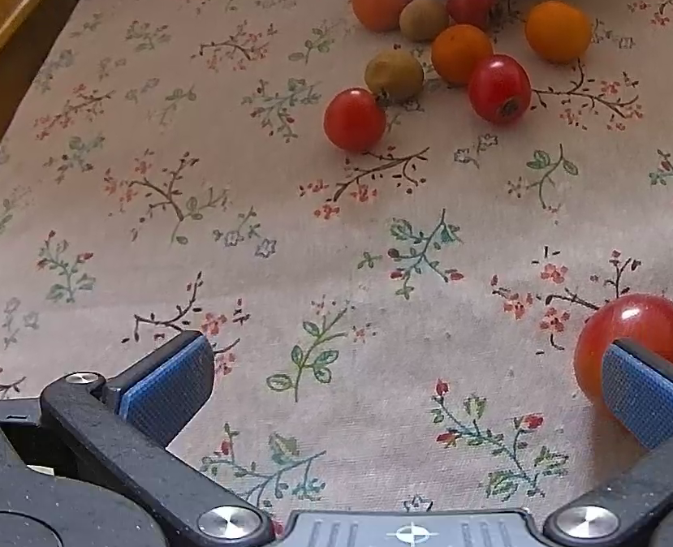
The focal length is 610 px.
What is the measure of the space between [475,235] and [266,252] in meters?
0.090

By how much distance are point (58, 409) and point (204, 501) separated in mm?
35

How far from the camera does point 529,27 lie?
28.0 centimetres

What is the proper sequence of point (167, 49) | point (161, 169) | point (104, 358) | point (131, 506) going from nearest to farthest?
point (131, 506), point (104, 358), point (161, 169), point (167, 49)

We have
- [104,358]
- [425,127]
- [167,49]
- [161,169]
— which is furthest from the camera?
[167,49]

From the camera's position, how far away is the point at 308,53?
1.122 feet

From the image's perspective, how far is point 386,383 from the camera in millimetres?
219

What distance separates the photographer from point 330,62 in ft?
1.088

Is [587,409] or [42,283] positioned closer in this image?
[587,409]

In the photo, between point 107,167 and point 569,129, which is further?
point 107,167

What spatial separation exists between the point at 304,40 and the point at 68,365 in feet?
0.752

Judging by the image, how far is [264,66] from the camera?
1.135 feet

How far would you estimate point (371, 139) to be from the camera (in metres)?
0.277

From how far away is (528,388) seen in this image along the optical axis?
8.03 inches

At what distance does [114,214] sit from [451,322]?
0.184 m

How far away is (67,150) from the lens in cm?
34.7

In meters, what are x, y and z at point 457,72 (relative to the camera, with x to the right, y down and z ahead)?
(0.059, -0.099, 0.284)

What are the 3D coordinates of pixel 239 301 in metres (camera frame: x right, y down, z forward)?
(-0.041, 0.012, 0.255)

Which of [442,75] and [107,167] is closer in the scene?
[442,75]

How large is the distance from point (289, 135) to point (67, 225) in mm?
131

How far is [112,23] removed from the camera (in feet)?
1.408

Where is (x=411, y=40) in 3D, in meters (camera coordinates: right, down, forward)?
(0.041, -0.130, 0.320)

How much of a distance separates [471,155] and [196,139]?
150 millimetres
